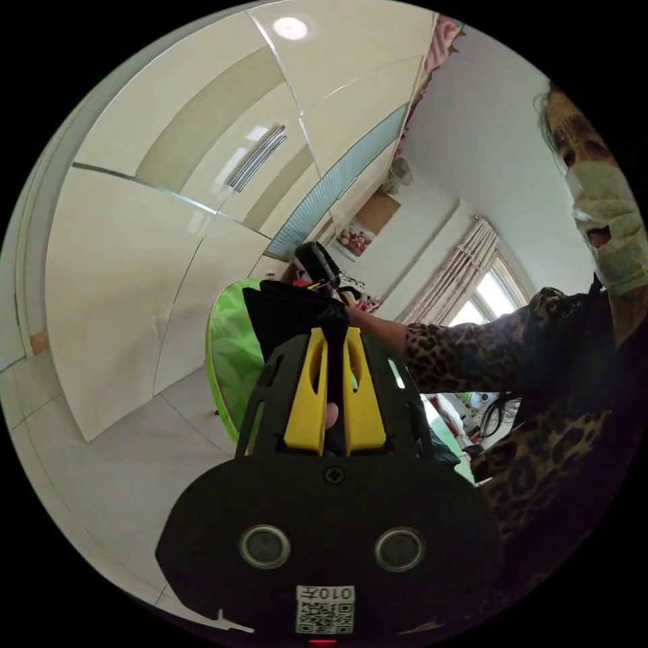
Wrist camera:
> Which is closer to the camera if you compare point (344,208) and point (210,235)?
point (210,235)
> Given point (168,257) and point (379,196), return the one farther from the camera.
point (379,196)
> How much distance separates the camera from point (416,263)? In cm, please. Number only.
239.0
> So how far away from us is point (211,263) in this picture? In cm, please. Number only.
63.6
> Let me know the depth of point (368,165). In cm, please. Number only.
116.6
